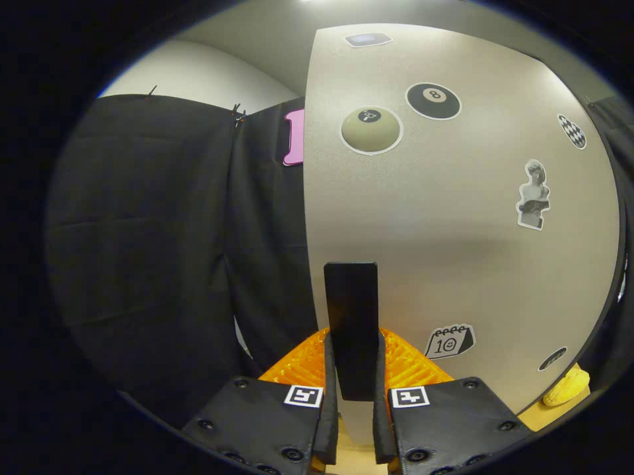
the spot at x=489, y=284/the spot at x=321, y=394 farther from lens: the spot at x=489, y=284
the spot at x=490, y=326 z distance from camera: 11 cm
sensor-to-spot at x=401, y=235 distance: 13 cm
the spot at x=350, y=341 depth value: 11 cm
